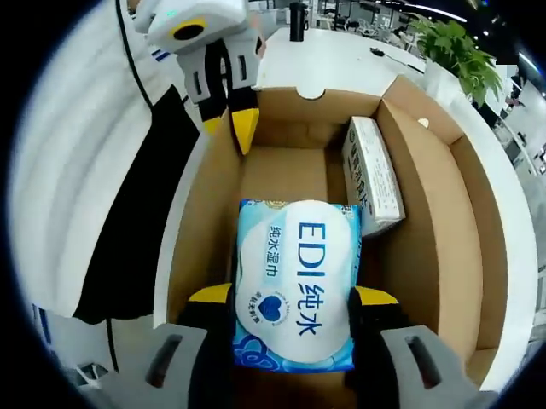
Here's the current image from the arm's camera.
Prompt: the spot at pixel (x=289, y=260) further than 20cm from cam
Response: no

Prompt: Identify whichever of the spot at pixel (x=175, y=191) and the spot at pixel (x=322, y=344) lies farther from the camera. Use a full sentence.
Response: Of the spot at pixel (x=175, y=191) and the spot at pixel (x=322, y=344), the more remote from the camera is the spot at pixel (x=175, y=191).

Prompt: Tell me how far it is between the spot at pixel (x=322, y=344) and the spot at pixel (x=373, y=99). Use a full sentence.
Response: The spot at pixel (x=322, y=344) and the spot at pixel (x=373, y=99) sit about 22.1cm from each other.

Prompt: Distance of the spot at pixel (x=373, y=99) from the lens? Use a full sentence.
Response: The spot at pixel (x=373, y=99) lies at roughly 14.7cm from the camera.

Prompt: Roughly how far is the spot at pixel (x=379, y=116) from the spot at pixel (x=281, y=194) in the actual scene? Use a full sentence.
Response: The spot at pixel (x=379, y=116) and the spot at pixel (x=281, y=194) sit about 14.0cm from each other.

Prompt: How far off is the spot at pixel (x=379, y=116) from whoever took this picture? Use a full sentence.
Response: Along the camera's viewing axis, the spot at pixel (x=379, y=116) is 15.5cm out.

